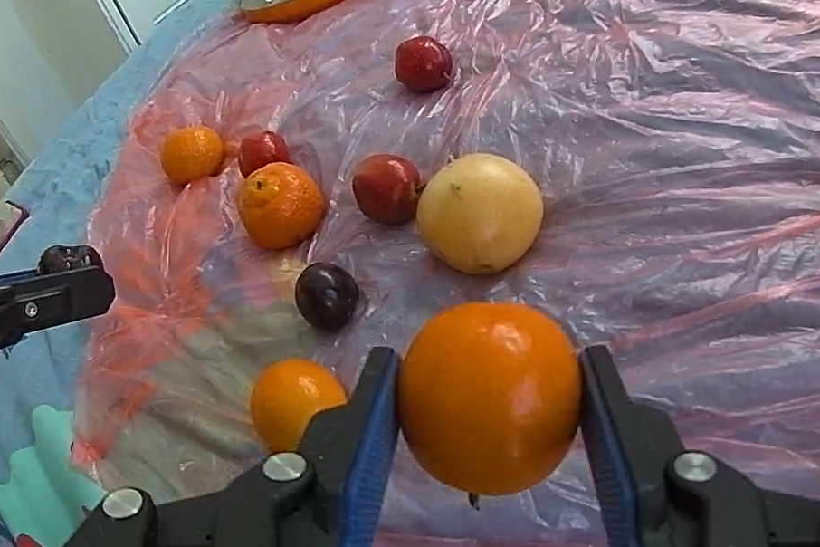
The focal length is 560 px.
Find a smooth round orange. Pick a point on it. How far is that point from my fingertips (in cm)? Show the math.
Where the fingertips would meet: pixel (492, 370), depth: about 12.9 cm
Smooth round orange: pixel (486, 375), depth: about 9.8 cm
Forward = object depth - fingertip depth = 9.8 - 12.9 = -3.1 cm
Right of the fingertips: about -0.1 cm
Down from the fingertips: about -0.8 cm
Total distance = sqrt(forward^2 + right^2 + down^2) = sqrt((-3.1)^2 + (-0.1)^2 + (-0.8)^2) = 3.2 cm
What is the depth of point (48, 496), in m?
0.19
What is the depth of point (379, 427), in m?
0.09
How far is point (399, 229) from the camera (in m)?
0.26
